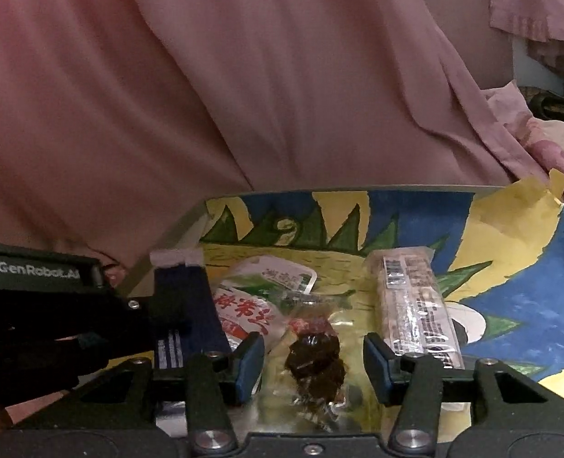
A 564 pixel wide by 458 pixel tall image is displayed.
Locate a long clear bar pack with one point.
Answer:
(415, 305)

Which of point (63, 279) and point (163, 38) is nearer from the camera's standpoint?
point (63, 279)

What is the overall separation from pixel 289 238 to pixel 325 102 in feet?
0.59

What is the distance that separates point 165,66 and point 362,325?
341 millimetres

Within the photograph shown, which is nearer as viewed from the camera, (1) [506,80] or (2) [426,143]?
(2) [426,143]

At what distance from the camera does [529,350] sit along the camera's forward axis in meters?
0.15

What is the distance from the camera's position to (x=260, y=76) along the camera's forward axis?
0.37 metres

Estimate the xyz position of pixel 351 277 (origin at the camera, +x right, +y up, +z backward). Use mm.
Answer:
(53, -37, -256)

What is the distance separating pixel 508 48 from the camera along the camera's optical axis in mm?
468

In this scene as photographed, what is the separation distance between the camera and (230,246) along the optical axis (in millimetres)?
337

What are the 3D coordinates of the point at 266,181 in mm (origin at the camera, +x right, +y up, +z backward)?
(-19, 60, -422)

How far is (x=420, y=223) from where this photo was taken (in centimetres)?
29.0

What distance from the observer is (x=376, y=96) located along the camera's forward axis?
37.4 centimetres

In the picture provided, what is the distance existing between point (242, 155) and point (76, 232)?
8.81 inches

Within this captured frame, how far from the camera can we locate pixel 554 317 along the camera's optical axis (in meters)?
0.16

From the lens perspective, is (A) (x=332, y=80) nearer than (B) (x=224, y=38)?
No

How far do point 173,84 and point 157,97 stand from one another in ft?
0.08

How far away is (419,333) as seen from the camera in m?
0.15
